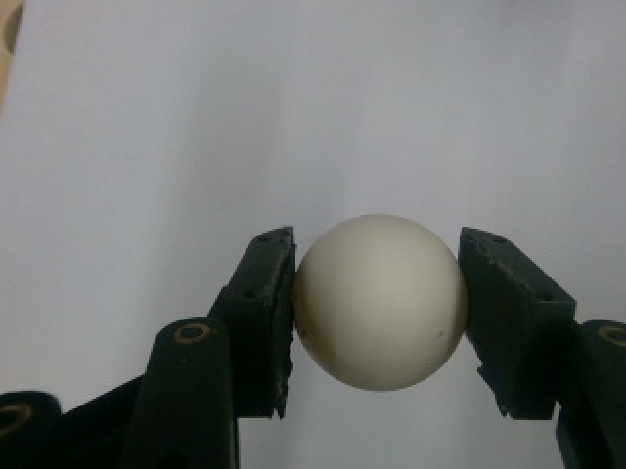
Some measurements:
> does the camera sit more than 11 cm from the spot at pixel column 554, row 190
yes
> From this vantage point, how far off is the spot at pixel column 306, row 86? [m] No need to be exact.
0.29
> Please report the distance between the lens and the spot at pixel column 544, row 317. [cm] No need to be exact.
6
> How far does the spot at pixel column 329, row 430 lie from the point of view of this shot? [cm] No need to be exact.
26
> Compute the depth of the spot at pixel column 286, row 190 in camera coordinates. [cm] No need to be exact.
28
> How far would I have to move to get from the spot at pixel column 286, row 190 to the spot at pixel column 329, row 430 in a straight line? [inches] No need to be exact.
6
